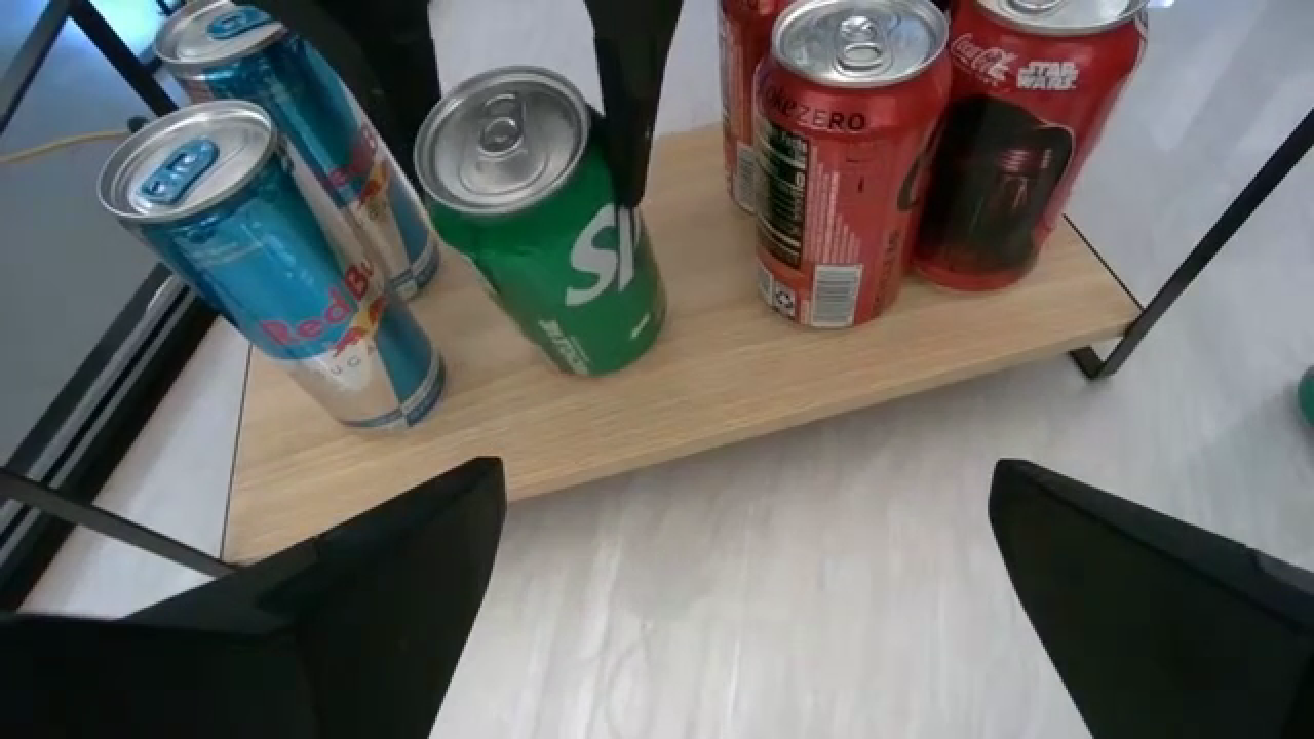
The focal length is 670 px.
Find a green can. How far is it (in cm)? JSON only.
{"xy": [514, 171], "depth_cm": 19.2}
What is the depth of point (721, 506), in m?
0.303
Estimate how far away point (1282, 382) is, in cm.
30.2
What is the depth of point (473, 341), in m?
0.313
